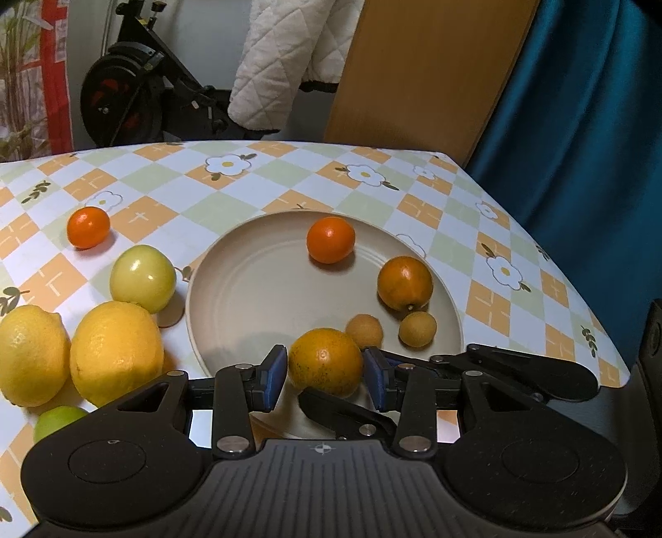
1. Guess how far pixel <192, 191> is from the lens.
29.1 cm or so.
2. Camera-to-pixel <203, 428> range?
Somewhere near 15.2 cm.
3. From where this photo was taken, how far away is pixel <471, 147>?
I'd estimate 56.1 cm.
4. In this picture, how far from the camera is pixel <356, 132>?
About 58.7 cm.
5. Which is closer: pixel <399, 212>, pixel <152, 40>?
Pixel <399, 212> is closest.
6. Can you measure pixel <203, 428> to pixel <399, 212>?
My estimate is 29.8 cm.
